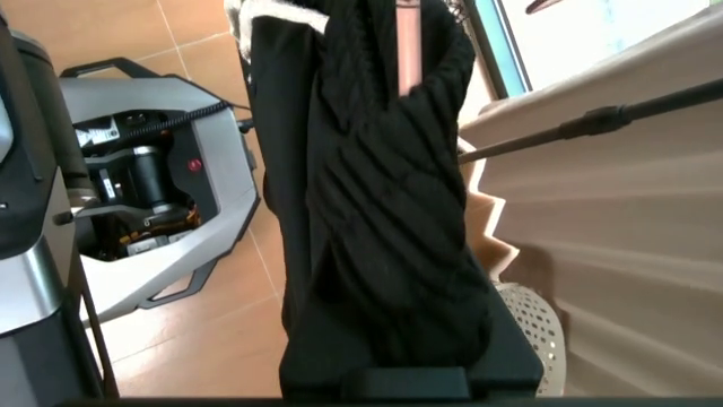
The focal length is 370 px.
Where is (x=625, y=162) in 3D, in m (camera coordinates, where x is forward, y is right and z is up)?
(0.785, 0.582, 0.091)

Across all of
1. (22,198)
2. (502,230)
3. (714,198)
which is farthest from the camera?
(502,230)

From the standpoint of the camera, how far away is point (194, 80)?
116.2 centimetres

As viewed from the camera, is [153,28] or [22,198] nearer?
[22,198]

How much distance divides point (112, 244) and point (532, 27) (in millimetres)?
1549

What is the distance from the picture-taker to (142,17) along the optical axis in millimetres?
1128

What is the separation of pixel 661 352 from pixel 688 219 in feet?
1.09

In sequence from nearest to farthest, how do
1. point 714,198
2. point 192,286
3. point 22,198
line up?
point 22,198
point 714,198
point 192,286

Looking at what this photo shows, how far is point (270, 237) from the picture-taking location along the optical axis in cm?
120.3

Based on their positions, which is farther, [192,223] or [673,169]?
[192,223]

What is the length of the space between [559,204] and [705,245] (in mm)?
389

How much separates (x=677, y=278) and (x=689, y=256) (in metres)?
0.07

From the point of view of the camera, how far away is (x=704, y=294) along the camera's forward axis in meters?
0.69

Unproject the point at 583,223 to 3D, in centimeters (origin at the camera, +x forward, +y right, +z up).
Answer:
(97.1, 60.4, -5.2)

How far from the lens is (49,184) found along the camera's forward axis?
299mm

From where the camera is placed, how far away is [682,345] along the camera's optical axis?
29.72 inches

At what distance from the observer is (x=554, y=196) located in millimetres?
1054

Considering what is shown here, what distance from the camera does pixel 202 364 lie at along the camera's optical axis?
46.85 inches

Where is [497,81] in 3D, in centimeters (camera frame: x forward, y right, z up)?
(134.7, 51.6, 45.3)

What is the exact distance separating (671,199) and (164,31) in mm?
1410

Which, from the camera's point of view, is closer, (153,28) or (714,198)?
(714,198)

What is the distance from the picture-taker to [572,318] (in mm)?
1093

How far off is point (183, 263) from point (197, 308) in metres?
0.34
